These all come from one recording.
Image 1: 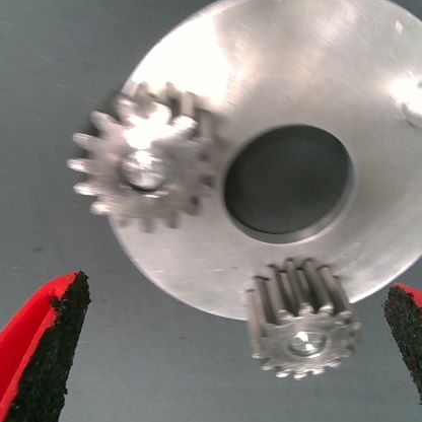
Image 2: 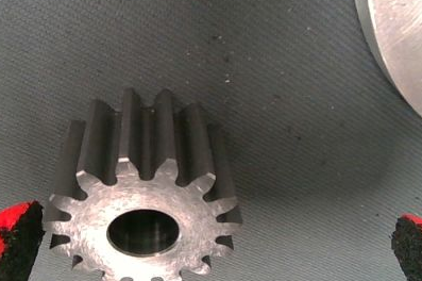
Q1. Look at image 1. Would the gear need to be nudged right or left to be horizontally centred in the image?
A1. left

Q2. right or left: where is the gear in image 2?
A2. left

